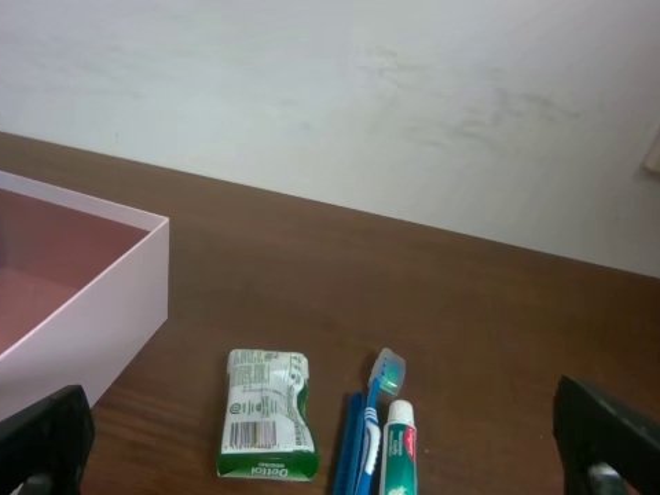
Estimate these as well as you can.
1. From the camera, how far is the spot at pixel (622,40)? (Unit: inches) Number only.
20.2
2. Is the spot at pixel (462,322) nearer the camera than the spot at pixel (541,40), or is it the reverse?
spot at pixel (462,322)
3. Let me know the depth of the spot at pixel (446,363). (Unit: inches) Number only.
15.3
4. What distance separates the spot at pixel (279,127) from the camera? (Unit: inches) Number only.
23.3
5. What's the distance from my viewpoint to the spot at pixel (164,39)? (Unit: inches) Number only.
21.6
